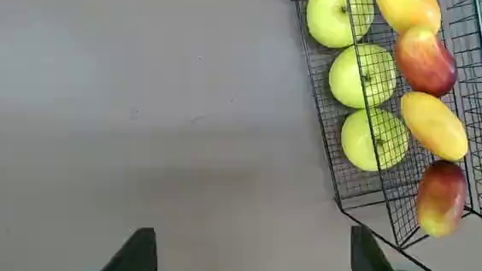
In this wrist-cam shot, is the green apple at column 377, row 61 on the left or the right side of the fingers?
right
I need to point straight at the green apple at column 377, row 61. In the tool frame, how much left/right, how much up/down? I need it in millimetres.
right: 173 mm / up: 92 mm
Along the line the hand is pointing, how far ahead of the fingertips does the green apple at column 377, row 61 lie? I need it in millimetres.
394 mm
